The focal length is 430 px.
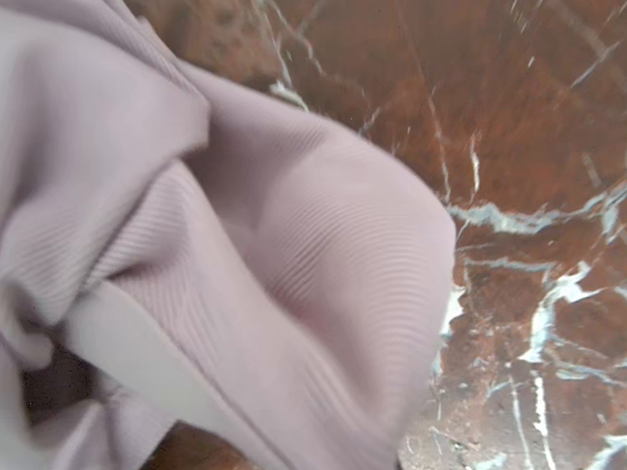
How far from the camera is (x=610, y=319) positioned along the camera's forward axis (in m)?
0.16

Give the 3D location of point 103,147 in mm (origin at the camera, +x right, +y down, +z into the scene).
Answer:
(-55, -22, 121)

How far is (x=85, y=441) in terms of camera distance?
0.479 ft

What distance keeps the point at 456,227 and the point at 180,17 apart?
0.13 meters

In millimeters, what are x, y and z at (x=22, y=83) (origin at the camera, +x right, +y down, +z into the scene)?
(-75, -38, 120)

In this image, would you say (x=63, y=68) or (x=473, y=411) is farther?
(x=473, y=411)

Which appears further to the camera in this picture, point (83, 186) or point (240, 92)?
point (240, 92)

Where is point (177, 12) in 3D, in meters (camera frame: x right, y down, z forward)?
(-0.052, -0.082, 0.170)

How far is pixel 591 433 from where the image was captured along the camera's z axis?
159mm

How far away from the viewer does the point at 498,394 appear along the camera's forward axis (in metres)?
0.16

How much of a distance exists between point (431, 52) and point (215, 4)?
8.7 centimetres

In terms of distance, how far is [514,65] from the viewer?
162 millimetres

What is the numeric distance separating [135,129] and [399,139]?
3.64 inches

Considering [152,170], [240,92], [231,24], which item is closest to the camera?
[152,170]

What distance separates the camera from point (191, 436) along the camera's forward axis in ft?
0.55

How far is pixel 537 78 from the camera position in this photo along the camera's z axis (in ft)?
0.53

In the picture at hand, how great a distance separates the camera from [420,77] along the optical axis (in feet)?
0.54

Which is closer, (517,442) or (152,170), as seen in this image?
(152,170)

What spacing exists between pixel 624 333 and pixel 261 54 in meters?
0.17

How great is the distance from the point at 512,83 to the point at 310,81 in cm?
8.1

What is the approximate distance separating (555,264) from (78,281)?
0.16m

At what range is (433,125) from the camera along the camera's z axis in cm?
16.4

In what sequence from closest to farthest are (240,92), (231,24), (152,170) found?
(152,170) → (240,92) → (231,24)
